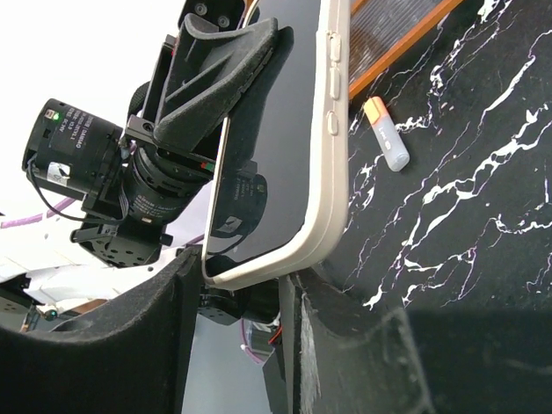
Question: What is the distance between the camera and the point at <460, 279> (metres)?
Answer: 0.29 metres

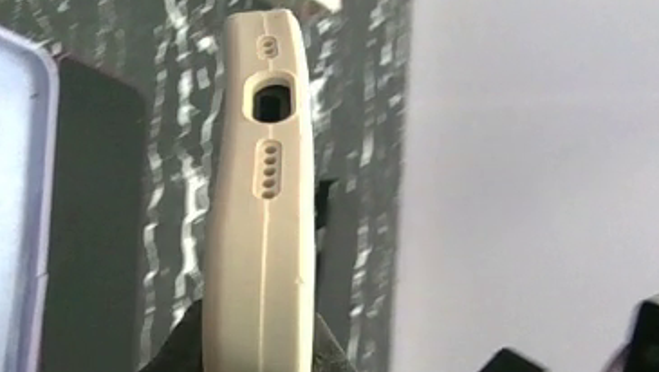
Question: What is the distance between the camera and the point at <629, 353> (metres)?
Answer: 0.31 metres

